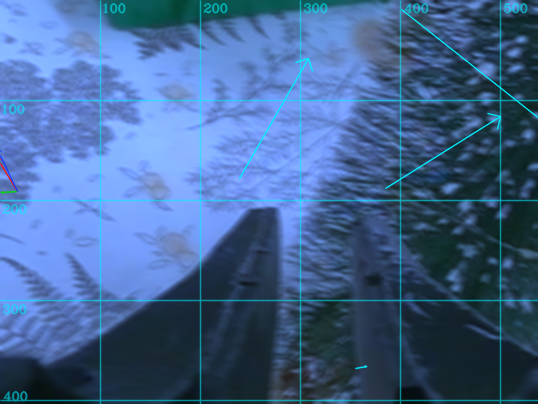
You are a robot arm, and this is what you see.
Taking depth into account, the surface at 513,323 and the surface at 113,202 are 24 cm apart.
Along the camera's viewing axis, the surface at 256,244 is 12 cm out.
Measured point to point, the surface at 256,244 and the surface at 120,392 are 5 cm apart.
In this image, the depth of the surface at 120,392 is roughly 7 cm.
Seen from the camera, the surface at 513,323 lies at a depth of 21 cm.
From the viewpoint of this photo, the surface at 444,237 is 21 cm away.
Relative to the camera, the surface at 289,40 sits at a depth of 50 cm.
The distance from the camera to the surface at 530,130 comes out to 17 cm.
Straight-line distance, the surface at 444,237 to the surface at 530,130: 4 cm.
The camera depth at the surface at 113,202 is 40 cm.
